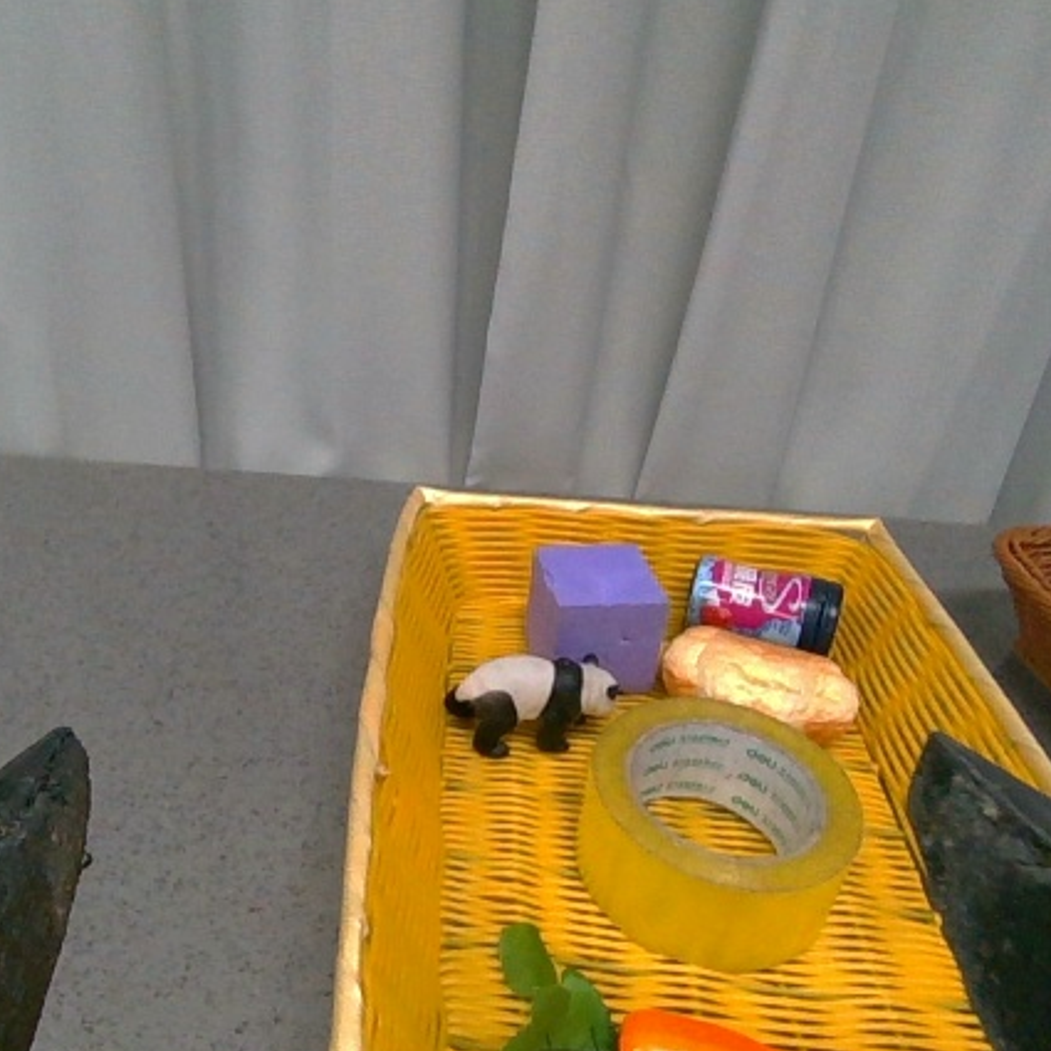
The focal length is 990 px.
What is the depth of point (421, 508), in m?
0.580
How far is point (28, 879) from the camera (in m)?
0.084
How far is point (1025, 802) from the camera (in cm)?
8.5
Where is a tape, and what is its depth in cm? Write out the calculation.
Pixel: (733, 913)
Edges: (583, 798), (843, 869)
Apparent span = √((843 − 583)² + (869 − 798)²) = 270 px
Real span ≈ 10.1 cm
Distance = focal length × real span / apparent span = 990 × 10.1 / 270 = 37.0 cm
